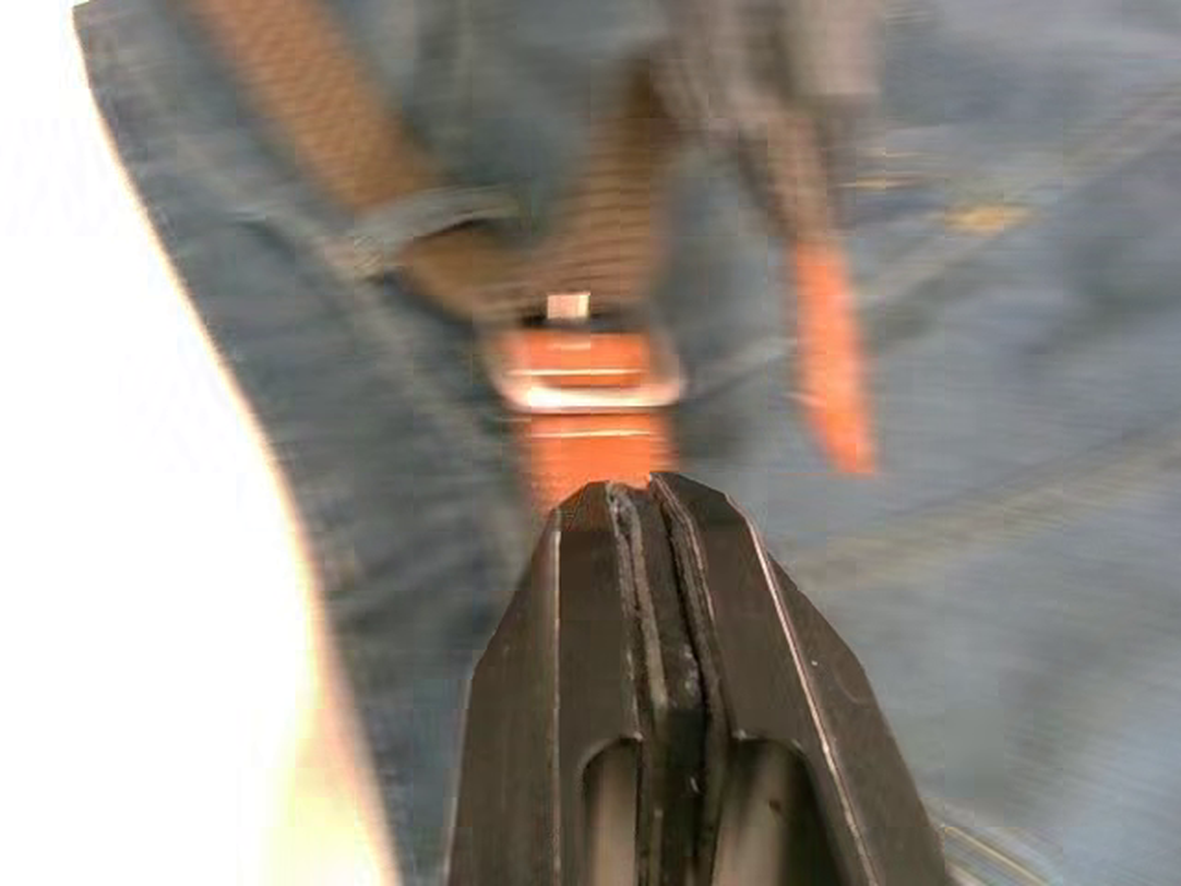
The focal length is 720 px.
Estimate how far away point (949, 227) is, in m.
0.164
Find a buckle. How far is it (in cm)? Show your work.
Position in the image: (576, 360)
Edge pixels: (583, 294), (583, 412)
Apparent size = 412 - 294 = 118 px
Physical size ~ 1.9 cm
Distance from the camera = focal length * physical size / apparent size = 720 * 1.9 / 118 = 11.6 cm
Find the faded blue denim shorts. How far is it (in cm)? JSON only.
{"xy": [999, 576], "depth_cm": 13.4}
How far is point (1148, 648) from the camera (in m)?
0.123
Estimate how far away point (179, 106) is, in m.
0.174
